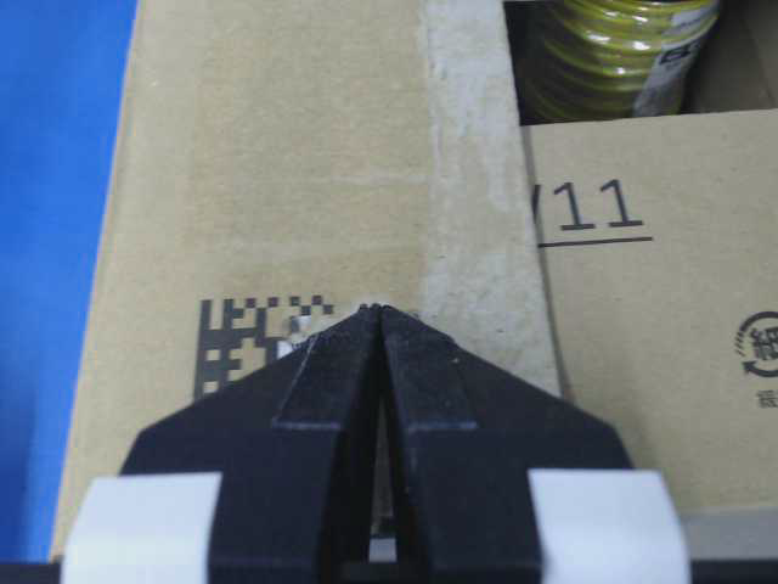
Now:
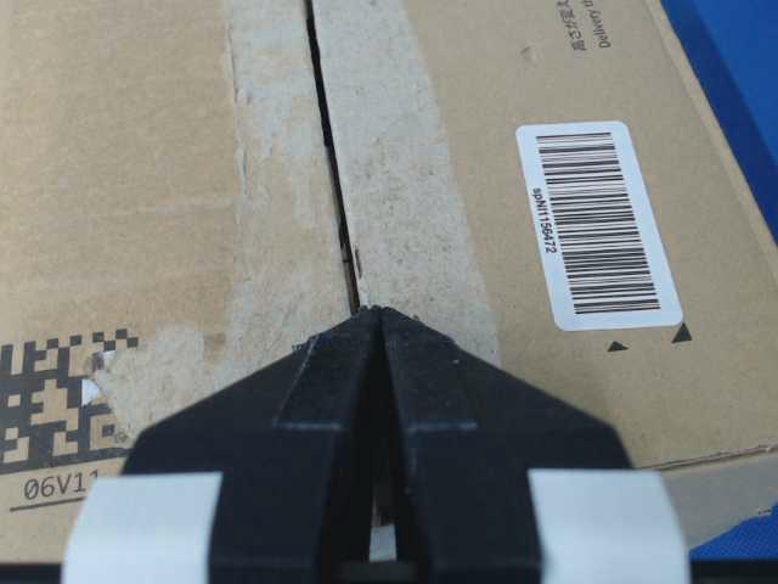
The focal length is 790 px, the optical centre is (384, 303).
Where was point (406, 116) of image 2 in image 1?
hidden
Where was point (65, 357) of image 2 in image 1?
[262, 317]
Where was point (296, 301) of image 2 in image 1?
[490, 283]
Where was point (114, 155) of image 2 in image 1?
[310, 121]
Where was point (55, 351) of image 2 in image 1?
[253, 310]
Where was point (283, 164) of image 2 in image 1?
[478, 144]
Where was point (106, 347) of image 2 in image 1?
[302, 311]
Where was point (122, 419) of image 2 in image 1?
hidden
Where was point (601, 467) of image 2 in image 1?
on the gripper
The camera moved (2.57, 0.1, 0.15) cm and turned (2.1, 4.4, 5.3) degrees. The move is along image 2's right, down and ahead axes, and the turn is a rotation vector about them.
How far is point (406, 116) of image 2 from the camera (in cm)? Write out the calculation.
Match in image 1: hidden, so can't triangulate
Estimated depth: about 17.4 cm
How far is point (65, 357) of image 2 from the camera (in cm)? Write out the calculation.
Match in image 1: (262, 317)
Lens distortion: small
Corrected for the turn = (262, 317) rotated by (-2.1, -4.4, -5.3) degrees = (202, 361)
Parallax in x = 202 - 65 = 137 px
Pixels from centre = 202 - 384 = -182 px
Depth = (focal length * move right - pixels from centre * move ahead) / parallax = (790 * 2.57 - (-182) * 0.15) / 137 = (2030.3 - (-27.3)) / 137 = 2057.6 / 137 = 15.0 cm
